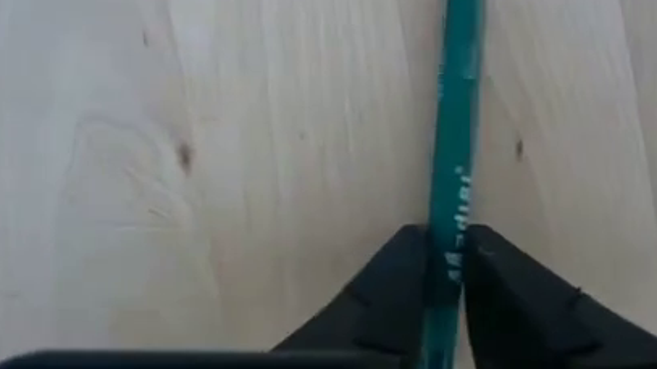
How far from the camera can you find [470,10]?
0.311 ft

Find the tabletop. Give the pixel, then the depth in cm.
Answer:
(167, 110), 10.7 cm

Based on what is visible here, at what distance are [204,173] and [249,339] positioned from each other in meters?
0.034

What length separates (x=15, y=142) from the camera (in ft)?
0.360

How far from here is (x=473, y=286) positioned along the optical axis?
0.292 feet

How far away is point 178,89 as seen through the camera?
0.351ft

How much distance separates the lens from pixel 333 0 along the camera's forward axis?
10.4 cm

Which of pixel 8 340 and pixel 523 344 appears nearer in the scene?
pixel 523 344

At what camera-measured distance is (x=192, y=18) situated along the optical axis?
0.106m

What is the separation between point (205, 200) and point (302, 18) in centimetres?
4.1

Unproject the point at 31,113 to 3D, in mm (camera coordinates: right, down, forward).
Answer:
(-57, -14, 109)

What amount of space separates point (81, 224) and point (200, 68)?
0.127 feet

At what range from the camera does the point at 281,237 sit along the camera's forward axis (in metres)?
0.107

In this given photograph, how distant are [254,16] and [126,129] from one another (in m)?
0.034

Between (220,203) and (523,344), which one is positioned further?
(220,203)

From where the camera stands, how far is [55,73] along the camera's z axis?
10.9 centimetres

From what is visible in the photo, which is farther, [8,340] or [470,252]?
[8,340]

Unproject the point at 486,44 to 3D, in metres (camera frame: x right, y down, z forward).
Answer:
(0.032, -0.028, 0.102)
